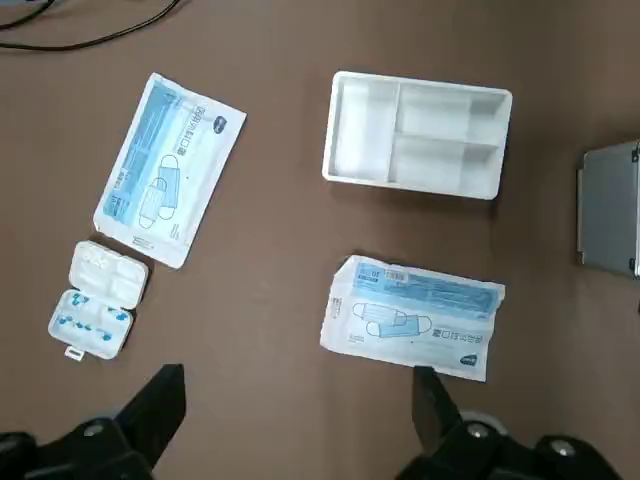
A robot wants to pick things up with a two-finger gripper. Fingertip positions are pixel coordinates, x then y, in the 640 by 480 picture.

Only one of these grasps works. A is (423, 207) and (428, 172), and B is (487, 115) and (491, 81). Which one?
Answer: A

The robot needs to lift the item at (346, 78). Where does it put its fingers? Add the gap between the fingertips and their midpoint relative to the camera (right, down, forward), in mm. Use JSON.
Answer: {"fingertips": [[418, 101], [421, 77]], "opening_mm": 32, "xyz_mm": [135, -214, 530]}

